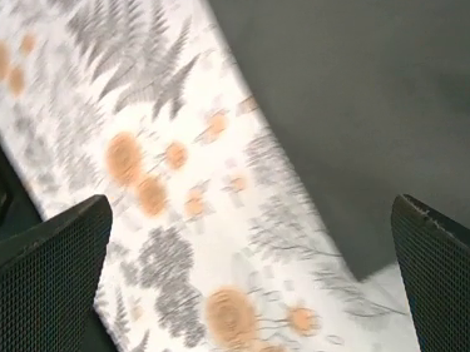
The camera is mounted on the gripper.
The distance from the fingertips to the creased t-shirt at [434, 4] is 0.156 m.
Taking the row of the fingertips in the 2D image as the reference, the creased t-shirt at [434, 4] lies above it.
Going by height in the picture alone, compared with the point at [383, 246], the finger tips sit higher.
